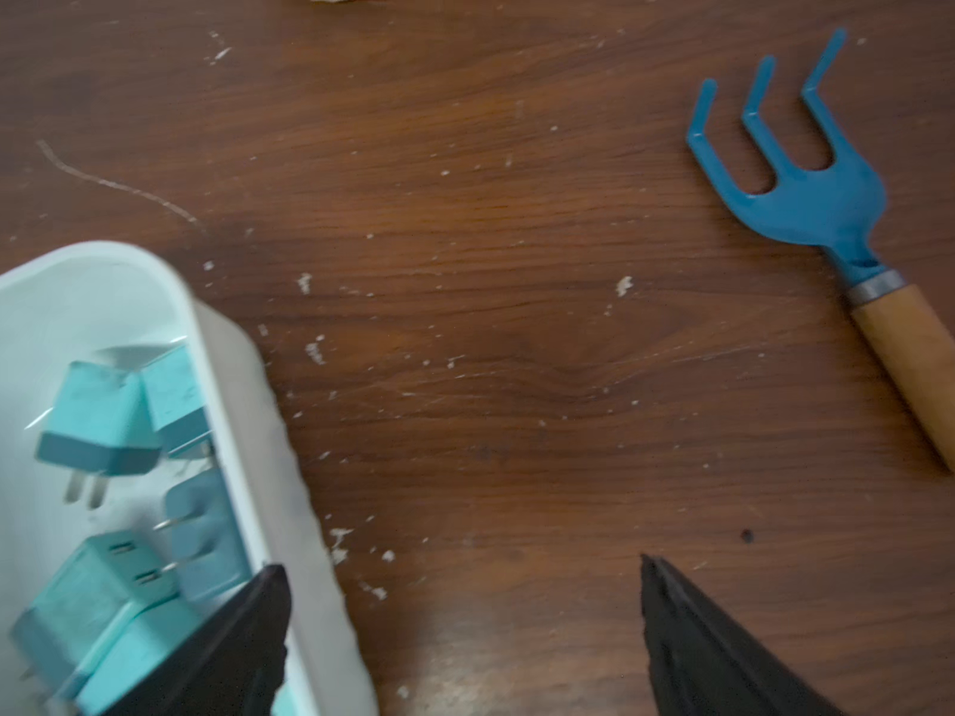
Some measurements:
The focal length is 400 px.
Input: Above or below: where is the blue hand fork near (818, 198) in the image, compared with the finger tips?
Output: above
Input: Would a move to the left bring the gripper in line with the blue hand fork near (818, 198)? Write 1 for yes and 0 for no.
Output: 0
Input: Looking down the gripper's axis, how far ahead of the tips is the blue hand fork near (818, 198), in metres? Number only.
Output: 0.142
